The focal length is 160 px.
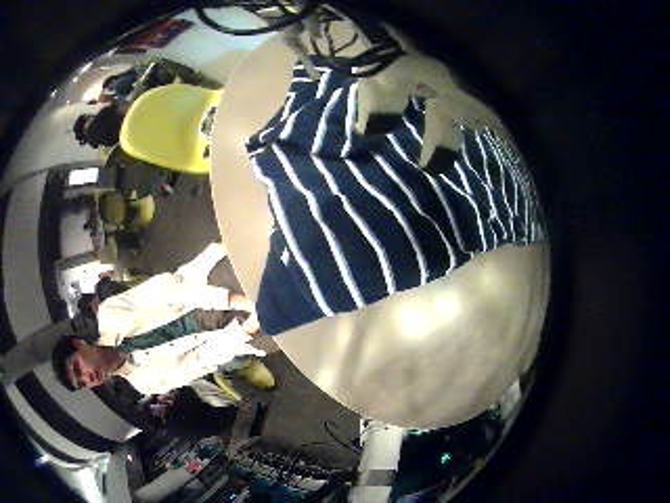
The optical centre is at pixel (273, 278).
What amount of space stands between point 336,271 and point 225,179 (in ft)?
0.668

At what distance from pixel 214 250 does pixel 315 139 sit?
56.3 cm

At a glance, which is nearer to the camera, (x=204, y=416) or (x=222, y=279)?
(x=222, y=279)

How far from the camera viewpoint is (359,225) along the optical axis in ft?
0.335

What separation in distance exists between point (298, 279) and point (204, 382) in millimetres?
1449

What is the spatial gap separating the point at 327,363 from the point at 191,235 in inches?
68.56

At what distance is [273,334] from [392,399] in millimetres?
212

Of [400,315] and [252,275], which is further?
[252,275]

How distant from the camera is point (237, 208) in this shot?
0.204m

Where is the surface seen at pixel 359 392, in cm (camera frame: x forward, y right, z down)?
(18.2, 12.9, 17.1)

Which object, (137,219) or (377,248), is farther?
(137,219)

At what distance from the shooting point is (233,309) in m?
0.569

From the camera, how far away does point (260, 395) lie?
1.392 metres

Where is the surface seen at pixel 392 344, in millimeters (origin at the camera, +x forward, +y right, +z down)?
(147, 141, 77)

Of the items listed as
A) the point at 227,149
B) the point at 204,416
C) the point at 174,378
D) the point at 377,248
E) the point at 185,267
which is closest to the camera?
the point at 377,248

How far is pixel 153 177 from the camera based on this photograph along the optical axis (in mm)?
1615

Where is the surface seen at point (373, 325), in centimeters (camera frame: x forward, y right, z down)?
(15.5, 11.5, 5.3)

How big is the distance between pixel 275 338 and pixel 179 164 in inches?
32.37

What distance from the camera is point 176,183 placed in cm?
146.4

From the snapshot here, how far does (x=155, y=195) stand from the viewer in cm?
176.5

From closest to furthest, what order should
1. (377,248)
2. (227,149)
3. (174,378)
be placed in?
1. (377,248)
2. (227,149)
3. (174,378)

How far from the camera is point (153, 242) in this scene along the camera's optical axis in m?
2.062

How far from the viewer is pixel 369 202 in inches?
4.03
